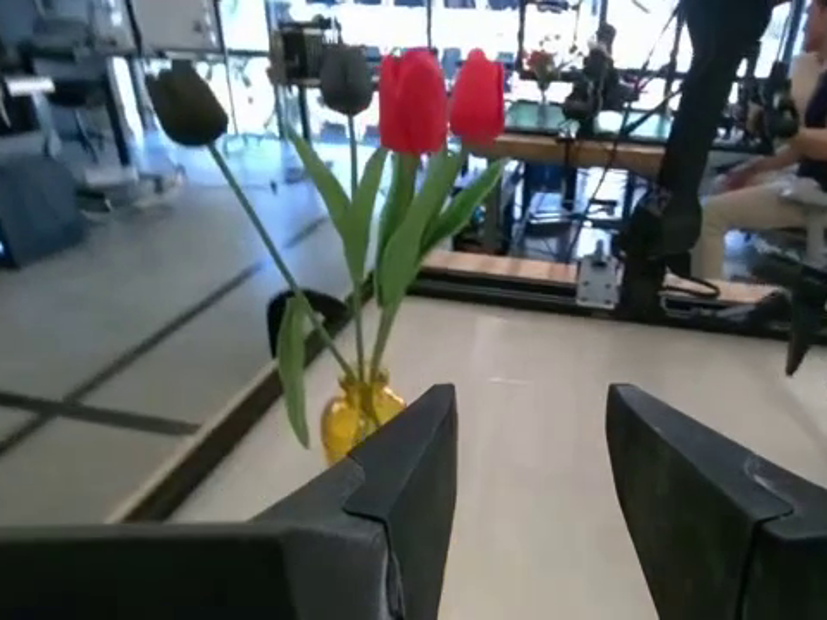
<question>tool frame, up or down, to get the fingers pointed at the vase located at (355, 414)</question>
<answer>down</answer>
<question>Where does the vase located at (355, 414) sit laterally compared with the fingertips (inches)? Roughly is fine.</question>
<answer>4 in left</answer>
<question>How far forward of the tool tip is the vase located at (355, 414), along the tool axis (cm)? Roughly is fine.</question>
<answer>24 cm</answer>
